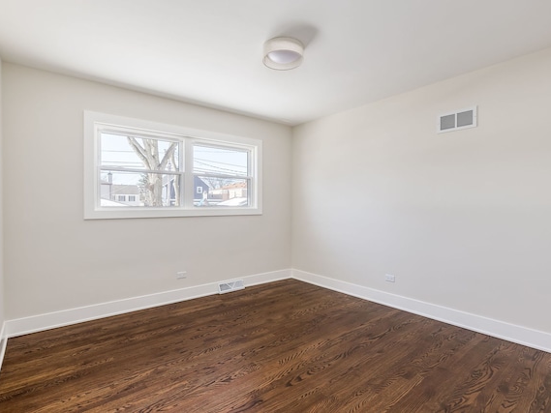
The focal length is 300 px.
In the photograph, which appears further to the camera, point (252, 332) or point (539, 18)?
point (252, 332)

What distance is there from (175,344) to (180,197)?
1.95 metres

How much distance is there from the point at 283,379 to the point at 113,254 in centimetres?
238

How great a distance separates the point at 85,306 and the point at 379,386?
300 centimetres

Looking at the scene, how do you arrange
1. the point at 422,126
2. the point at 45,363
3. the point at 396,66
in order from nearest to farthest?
1. the point at 45,363
2. the point at 396,66
3. the point at 422,126

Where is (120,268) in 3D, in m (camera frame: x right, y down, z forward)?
(-1.80, 0.72, 3.45)

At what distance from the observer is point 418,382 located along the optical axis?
2.13 m

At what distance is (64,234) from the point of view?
10.2 feet

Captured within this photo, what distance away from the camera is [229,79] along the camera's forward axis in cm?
321

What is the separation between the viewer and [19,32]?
2334 millimetres

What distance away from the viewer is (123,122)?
11.3 feet

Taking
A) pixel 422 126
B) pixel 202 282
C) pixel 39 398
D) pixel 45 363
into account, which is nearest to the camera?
pixel 39 398

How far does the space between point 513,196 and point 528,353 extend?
1369 mm

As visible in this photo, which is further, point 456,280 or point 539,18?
point 456,280

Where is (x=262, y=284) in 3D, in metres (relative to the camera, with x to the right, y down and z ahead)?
(-0.20, 1.23, 4.65)

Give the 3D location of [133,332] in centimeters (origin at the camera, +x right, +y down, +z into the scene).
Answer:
(-141, 125, 294)

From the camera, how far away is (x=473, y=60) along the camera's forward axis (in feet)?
9.07

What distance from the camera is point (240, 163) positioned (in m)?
4.67

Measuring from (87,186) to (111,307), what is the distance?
1.38m

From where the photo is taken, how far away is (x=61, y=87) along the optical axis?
3.07 meters

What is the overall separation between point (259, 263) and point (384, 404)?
3.01 metres

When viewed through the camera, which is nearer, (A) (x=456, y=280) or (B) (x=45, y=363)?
(B) (x=45, y=363)

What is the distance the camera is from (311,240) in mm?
4812
